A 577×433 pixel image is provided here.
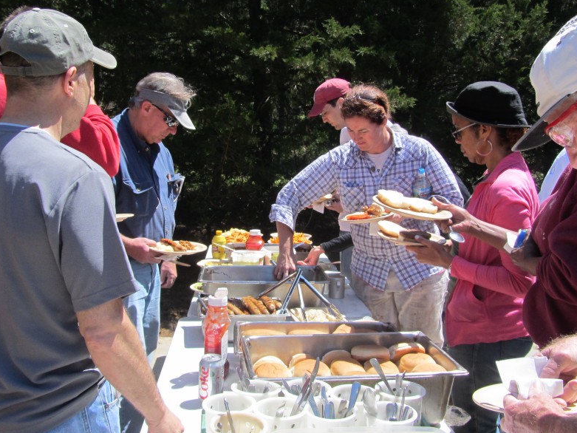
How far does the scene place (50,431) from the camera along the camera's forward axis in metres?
1.27

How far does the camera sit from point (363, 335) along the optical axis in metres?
2.02

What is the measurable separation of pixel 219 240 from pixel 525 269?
2.61 meters

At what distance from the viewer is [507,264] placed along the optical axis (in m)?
2.14

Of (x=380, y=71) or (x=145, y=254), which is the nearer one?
(x=145, y=254)

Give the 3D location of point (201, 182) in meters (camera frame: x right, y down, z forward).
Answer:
(-1.28, -0.49, 7.73)

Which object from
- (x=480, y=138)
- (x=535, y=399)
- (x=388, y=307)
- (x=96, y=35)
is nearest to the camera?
(x=535, y=399)

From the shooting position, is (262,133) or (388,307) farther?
(262,133)

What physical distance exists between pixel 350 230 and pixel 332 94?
1.17 m

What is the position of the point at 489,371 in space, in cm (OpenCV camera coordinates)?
(85, 66, 233)

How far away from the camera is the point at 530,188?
7.60 ft

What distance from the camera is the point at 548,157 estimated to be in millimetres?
7946

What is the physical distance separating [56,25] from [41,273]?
0.63 m

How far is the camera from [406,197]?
273 centimetres

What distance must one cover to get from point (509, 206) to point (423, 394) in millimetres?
1017

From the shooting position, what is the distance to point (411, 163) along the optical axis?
9.41 ft

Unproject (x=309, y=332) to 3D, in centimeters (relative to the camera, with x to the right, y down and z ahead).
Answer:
(8, 46, 212)

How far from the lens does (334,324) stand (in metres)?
2.18

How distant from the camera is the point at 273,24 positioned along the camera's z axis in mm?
7970

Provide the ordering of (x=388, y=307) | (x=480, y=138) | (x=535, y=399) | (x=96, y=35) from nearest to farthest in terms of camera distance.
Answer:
(x=535, y=399), (x=480, y=138), (x=388, y=307), (x=96, y=35)

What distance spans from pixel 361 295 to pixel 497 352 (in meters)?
0.83

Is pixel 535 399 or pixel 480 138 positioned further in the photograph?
pixel 480 138

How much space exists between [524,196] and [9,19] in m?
2.01
